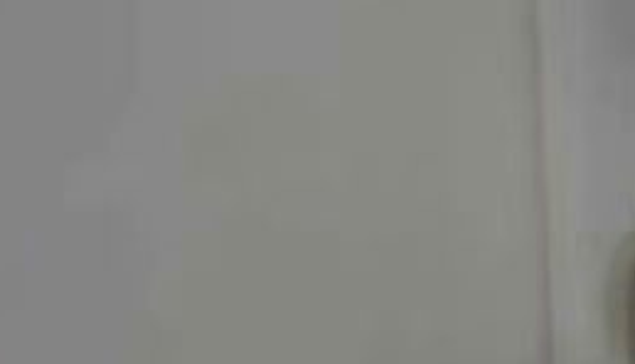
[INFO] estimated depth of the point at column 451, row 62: 60.1 centimetres.
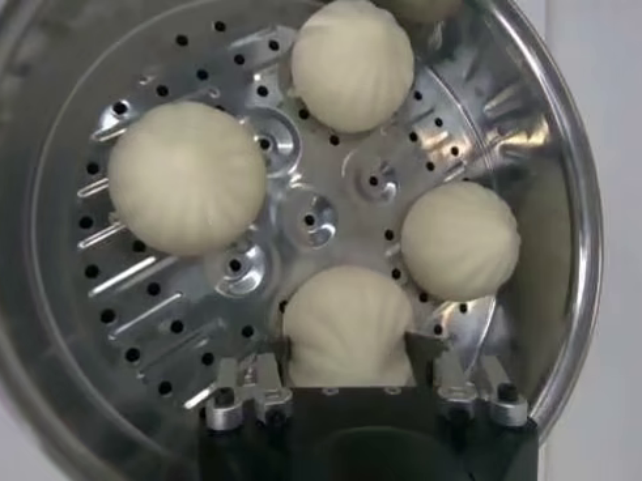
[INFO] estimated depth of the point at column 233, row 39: 25.8 centimetres.
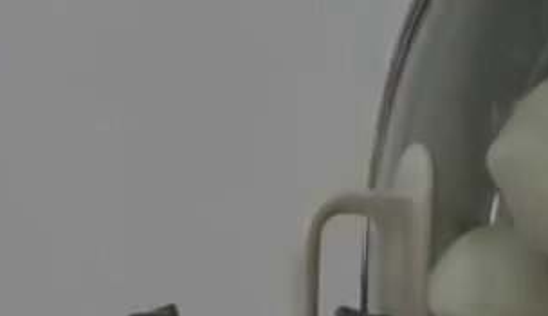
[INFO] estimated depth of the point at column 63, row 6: 51.6 centimetres.
